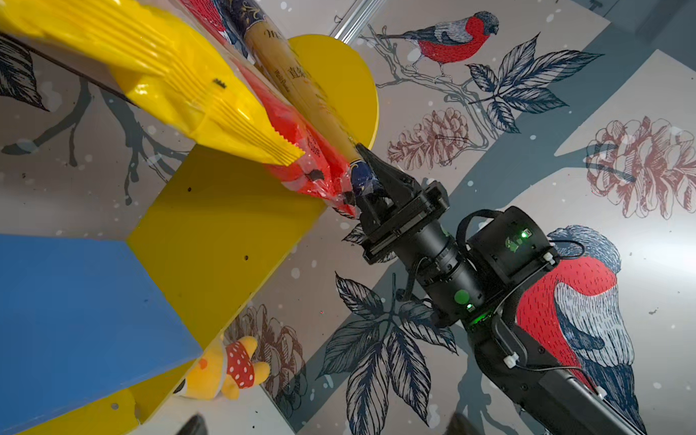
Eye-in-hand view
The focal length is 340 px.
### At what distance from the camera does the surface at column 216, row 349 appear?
Close to 550 millimeters.

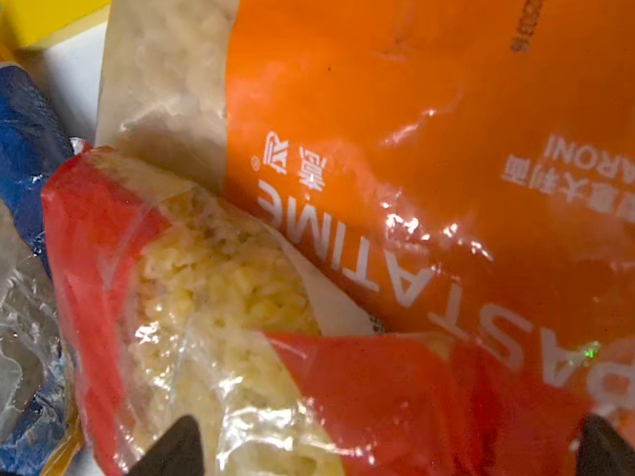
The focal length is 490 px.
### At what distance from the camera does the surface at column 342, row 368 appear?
Close to 108 millimeters.

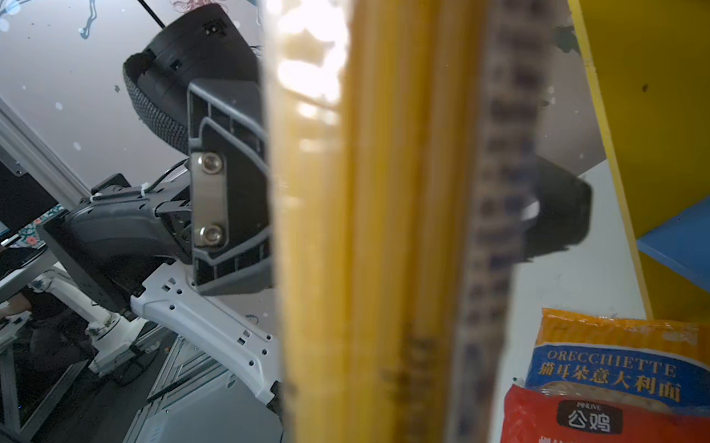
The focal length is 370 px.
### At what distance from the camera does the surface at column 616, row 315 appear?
Close to 442 millimeters.

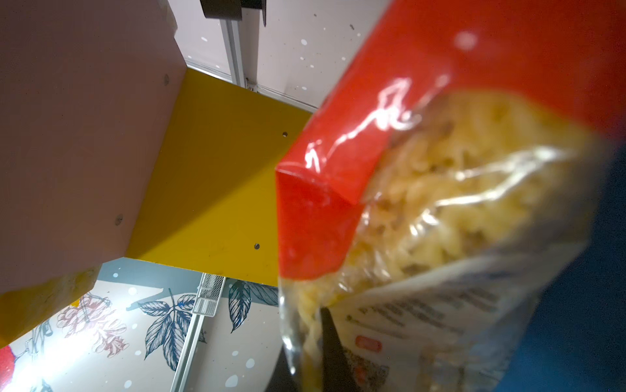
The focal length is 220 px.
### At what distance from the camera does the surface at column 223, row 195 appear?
Close to 245 millimeters.

